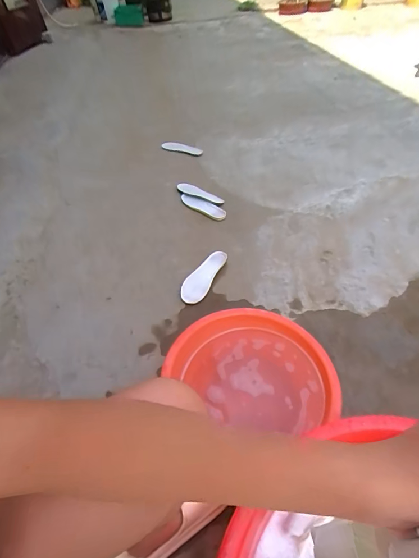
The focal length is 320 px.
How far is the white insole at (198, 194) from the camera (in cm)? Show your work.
Edge pixels: (177, 186), (224, 201)
Physical size ≈ 20.4 cm
Apparent size = √((224 - 177)² + (201 - 186)²) = 49 px
Depth = focal length × physical size / apparent size = 320 × 20.4 / 49 = 133.2 cm
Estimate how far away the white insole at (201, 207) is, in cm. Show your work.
Edge pixels: (180, 196), (225, 217)
Physical size ≈ 19.7 cm
Apparent size = √((225 - 180)² + (217 - 196)²) = 50 px
Depth = focal length × physical size / apparent size = 320 × 19.7 / 50 = 126.1 cm
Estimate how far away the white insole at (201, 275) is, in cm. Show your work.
Edge pixels: (182, 301), (227, 255)
Physical size ≈ 20.0 cm
Apparent size = √((227 - 182)² + (301 - 255)²) = 64 px
Depth = focal length × physical size / apparent size = 320 × 20.0 / 64 = 100.0 cm
